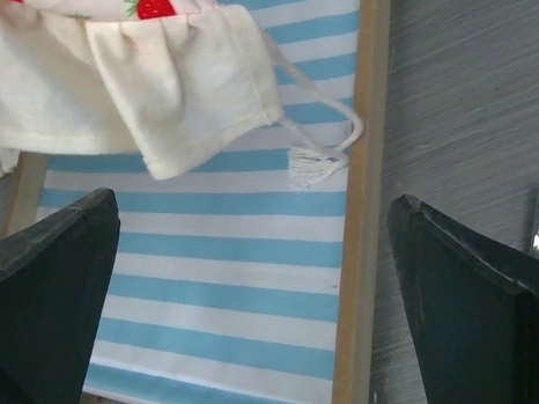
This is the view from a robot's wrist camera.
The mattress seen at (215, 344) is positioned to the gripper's left.
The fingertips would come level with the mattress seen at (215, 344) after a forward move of 5.2 centimetres.
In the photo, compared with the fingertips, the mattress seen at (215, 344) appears lower.
